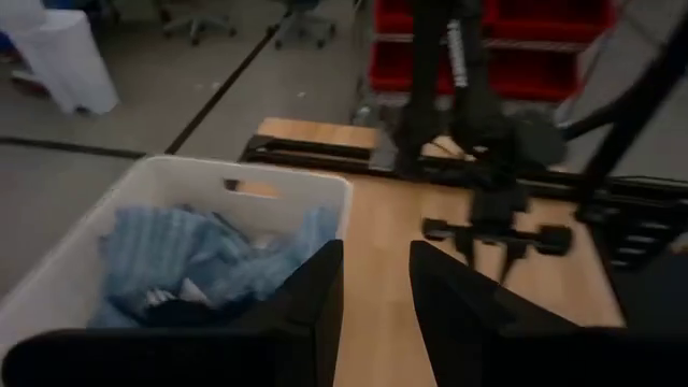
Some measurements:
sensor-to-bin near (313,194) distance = 0.4 metres
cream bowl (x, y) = not in this picture
